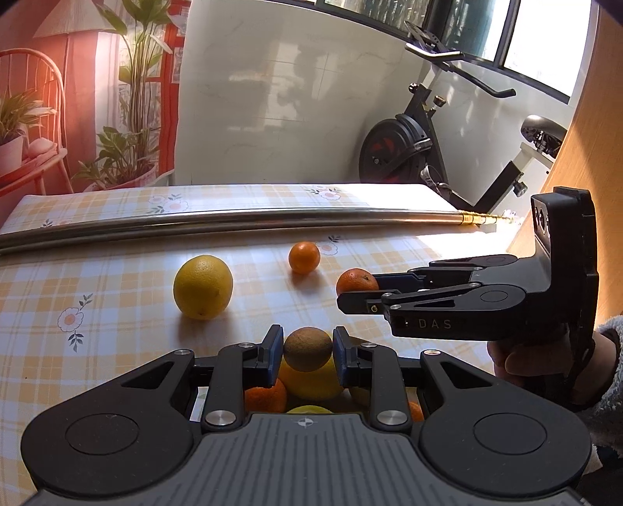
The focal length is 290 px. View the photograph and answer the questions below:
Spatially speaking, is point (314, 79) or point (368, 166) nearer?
point (314, 79)

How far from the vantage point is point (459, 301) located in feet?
0.52

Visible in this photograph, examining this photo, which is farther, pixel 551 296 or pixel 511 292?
pixel 511 292

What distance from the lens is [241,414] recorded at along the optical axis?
61 millimetres

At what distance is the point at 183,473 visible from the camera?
0.04 metres

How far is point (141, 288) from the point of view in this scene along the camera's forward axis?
0.27 metres

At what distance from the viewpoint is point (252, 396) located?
7.04 inches

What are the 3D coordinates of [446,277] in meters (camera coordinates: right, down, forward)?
(0.120, 0.012, 0.228)

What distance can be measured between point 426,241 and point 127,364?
0.46 metres

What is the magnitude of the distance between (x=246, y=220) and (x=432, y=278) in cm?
23.8

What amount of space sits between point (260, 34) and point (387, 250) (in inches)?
47.79

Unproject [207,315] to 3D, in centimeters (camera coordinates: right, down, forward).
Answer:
(-8.6, 4.6, 24.2)

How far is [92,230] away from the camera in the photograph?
0.29 m

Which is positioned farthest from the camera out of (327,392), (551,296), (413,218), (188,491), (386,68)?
(386,68)

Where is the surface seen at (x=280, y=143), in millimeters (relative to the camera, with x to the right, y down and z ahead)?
(-136, -624, 1435)

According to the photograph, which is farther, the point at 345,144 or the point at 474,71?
the point at 345,144

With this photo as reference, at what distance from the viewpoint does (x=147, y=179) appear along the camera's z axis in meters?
0.97

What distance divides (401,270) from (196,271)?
0.27m

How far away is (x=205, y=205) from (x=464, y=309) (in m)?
0.38

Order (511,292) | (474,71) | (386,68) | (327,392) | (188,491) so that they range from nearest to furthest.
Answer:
(188,491)
(511,292)
(327,392)
(474,71)
(386,68)

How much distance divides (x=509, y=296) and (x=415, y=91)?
4.246 feet

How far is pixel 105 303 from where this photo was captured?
24.2 centimetres

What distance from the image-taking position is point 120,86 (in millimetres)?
655
